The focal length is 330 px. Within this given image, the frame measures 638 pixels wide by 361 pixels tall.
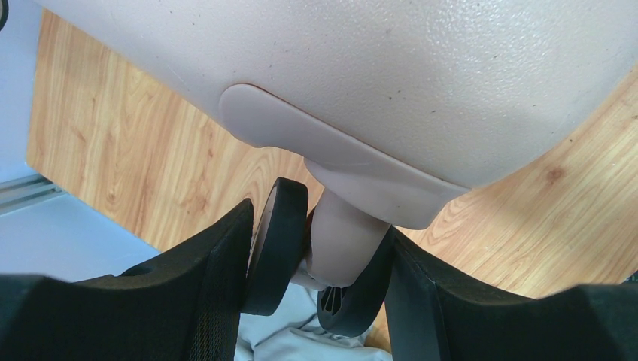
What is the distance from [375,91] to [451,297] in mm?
46

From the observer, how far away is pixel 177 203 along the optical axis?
1.392 feet

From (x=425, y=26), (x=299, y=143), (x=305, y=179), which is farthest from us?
(x=305, y=179)

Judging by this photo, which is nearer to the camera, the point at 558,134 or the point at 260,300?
the point at 558,134

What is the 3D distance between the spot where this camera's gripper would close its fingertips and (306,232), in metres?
0.034

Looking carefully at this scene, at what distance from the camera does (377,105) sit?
7.3 centimetres

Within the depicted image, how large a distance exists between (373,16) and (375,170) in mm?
36

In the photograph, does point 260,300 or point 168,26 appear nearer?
point 168,26

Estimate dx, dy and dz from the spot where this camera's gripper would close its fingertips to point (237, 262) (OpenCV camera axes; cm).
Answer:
(-2.6, 0.5, -5.1)

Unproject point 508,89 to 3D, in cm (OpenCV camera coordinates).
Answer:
(3.8, -2.0, 6.7)

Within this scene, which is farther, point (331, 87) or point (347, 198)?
point (347, 198)

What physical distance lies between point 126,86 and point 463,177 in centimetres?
43.2

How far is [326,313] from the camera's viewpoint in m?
0.130

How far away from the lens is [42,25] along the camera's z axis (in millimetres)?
397

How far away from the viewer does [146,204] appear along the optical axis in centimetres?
44.0

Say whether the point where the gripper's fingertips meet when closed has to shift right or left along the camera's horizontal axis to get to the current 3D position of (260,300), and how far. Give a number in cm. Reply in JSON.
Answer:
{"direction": "left", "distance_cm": 2.2}

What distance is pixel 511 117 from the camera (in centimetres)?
7.0

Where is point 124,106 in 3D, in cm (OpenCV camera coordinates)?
(-25.0, -9.7, 40.1)

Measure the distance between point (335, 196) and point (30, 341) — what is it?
0.259ft

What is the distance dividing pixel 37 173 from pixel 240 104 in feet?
1.957

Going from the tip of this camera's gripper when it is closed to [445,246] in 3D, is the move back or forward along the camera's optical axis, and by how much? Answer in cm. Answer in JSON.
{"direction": "forward", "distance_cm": 19.7}

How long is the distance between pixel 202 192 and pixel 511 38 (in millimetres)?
397

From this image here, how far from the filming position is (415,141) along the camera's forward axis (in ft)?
0.249

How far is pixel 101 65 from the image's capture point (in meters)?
0.392

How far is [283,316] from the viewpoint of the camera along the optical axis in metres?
0.345

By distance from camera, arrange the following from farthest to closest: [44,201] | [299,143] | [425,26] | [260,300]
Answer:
[44,201]
[260,300]
[299,143]
[425,26]

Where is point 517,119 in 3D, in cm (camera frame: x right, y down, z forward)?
(4.2, -1.4, 7.0)
